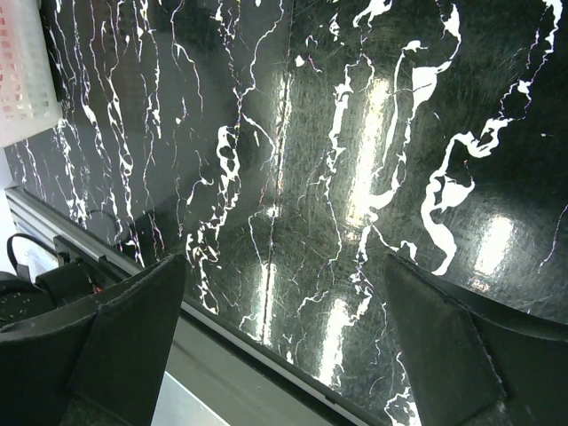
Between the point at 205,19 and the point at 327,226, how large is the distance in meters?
0.177

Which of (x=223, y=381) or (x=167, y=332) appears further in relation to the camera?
(x=223, y=381)

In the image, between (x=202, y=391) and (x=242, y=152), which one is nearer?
(x=242, y=152)

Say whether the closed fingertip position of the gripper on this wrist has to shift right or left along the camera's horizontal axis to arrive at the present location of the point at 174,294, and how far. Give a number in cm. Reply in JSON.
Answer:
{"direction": "left", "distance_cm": 4.2}

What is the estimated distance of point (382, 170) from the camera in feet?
0.696

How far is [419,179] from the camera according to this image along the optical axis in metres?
0.201

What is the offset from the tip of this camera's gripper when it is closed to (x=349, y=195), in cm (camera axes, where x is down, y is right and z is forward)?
(-3.3, 4.3, 8.2)

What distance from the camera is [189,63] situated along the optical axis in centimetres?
27.8

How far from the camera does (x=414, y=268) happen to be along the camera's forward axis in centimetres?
12.3

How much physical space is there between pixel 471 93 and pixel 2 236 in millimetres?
859

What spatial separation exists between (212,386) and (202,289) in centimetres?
13.9

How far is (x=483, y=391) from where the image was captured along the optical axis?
7.5 cm

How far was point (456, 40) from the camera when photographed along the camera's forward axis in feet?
0.553

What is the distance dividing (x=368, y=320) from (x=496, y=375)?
191 mm

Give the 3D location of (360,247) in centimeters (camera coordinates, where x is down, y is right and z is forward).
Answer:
(2.1, 5.0, 23.9)

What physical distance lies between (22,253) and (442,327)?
87.4 centimetres

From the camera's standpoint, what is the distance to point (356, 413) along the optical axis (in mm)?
295

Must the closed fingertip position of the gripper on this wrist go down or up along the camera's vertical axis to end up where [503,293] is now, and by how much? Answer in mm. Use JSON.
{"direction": "down", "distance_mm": 24}

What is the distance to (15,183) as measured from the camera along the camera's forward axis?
62.7 cm

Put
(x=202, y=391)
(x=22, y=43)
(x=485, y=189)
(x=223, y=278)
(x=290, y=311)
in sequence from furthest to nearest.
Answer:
(x=202, y=391), (x=22, y=43), (x=223, y=278), (x=290, y=311), (x=485, y=189)

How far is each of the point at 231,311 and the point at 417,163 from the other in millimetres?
241

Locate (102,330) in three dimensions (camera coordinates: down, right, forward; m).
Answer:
(0.027, -0.044, 0.083)

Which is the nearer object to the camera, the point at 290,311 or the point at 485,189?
the point at 485,189

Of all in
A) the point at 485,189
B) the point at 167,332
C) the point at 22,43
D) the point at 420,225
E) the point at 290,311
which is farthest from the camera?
the point at 22,43

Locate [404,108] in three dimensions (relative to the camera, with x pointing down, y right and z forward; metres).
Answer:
(-0.060, 0.065, 0.193)

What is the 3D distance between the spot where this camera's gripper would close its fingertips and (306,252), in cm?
12.1

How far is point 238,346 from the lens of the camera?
36.8 centimetres
